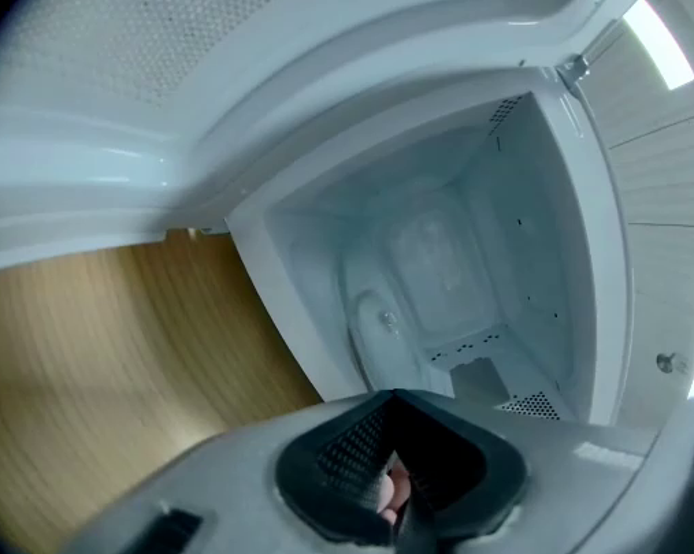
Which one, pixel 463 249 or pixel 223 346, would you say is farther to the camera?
pixel 463 249

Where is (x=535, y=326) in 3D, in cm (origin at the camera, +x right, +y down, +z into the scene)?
(25.3, 6.4, 20.4)

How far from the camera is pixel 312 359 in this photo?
135mm

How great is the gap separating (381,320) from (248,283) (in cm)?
16.7

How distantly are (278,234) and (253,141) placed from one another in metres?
0.062

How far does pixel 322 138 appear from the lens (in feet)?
0.291

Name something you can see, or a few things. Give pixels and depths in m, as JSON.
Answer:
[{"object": "small hub", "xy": [388, 316], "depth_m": 0.282}]

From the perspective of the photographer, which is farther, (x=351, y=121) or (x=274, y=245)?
(x=274, y=245)

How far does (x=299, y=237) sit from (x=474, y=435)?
153 millimetres

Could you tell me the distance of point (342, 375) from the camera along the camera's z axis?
134 millimetres

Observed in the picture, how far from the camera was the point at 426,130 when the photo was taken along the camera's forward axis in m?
0.099

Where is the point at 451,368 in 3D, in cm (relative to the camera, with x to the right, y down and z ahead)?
(16.9, 15.3, 29.3)

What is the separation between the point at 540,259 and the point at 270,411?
271 mm

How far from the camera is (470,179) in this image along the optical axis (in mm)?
233

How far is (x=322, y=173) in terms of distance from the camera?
10.7cm

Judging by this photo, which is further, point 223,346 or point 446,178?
point 446,178

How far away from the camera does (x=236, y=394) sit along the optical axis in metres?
0.109

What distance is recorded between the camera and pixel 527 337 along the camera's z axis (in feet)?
0.755
